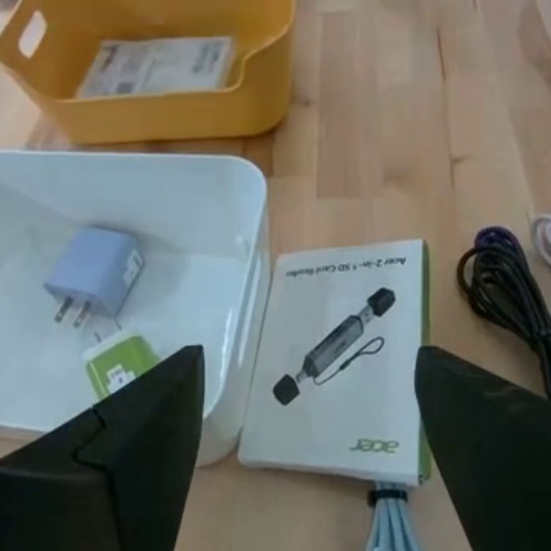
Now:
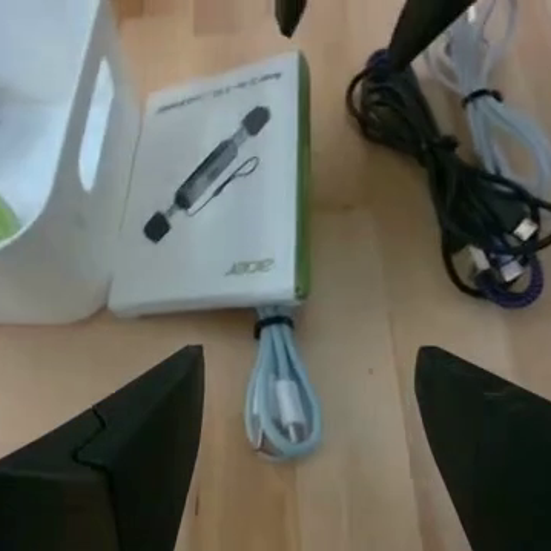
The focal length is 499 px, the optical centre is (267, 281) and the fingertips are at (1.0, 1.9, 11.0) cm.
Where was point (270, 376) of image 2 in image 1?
[385, 547]
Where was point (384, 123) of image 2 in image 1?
[495, 303]
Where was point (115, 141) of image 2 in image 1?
[256, 305]
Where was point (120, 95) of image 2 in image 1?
[262, 261]
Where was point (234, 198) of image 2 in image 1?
[359, 375]
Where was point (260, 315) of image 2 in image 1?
[377, 486]
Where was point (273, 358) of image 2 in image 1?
[389, 531]
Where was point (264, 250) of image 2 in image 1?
[388, 432]
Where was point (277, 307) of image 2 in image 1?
[395, 484]
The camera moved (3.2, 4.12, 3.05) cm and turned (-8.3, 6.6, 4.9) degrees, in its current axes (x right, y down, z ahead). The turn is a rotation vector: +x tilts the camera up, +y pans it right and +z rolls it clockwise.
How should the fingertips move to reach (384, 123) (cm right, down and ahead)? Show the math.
Match in image 1: (495, 303)
Lens distortion: small
With the camera's turn undone = (495, 303) rotated by (8.3, -6.6, -4.9) degrees = (428, 215)
Disparity in y = 215 − 123 = 92 px
Pixels from centre = 215 − 281 = -66 px
Depth = (focal length × move down − pixels from centre × move ahead) ÷ disparity = (499 × 4.12 − (-66) × 3.05) ÷ 92 = (2055.88 − (-201.3)) ÷ 92 = 2257.18 ÷ 92 = 24.5 cm
Right of the camera = (x − centre x) × depth ÷ focal length = (384 − 267) × 24.5 ÷ 499 = 5.7 cm
Down from the camera = (y − centre y) × depth ÷ focal length = (123 − 281) × 24.5 ÷ 499 = -7.8 cm
From the fingertips = (right, down, depth) − fingertips = (5.7, -7.8, 24.5) − (1.0, 1.9, 11.0) = (4.7, -9.7, 13.5) cm
If I closed now, would that point be between the fingertips? no
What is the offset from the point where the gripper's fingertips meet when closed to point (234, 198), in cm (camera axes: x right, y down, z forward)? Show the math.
Match in image 1: (359, 375)
Lens distortion: small
With the camera's turn undone = (359, 375) rotated by (8.3, -6.6, -4.9) degrees = (304, 295)
Disparity in y = 295 − 198 = 97 px
Pixels from centre = 295 − 281 = 14 px
Depth = (focal length × move down − pixels from centre × move ahead) ÷ disparity = (499 × 4.12 − 14 × 3.05) ÷ 97 = (2055.88 − 42.7) ÷ 97 = 2013.18 ÷ 97 = 20.8 cm
Right of the camera = (x − centre x) × depth ÷ focal length = (234 − 267) × 20.8 ÷ 499 = -1.4 cm
Down from the camera = (y − centre y) × depth ÷ focal length = (198 − 281) × 20.8 ÷ 499 = -3.5 cm
From the fingertips = (right, down, depth) − fingertips = (-1.4, -3.5, 20.8) − (1.0, 1.9, 11.0) = (-2.4, -5.4, 9.8) cm
If I closed now, would that point be between the fingertips? no
